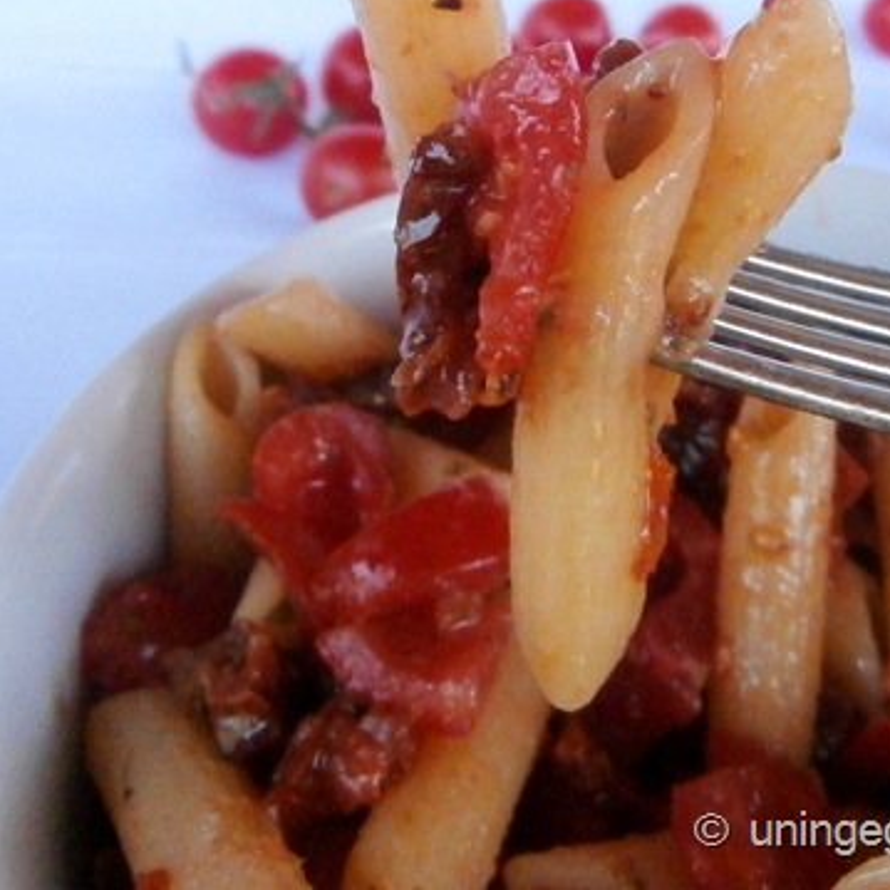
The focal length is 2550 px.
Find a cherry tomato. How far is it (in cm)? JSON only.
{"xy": [251, 102], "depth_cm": 57.1}
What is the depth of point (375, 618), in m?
0.396
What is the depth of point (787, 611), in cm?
40.9
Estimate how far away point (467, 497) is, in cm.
40.3
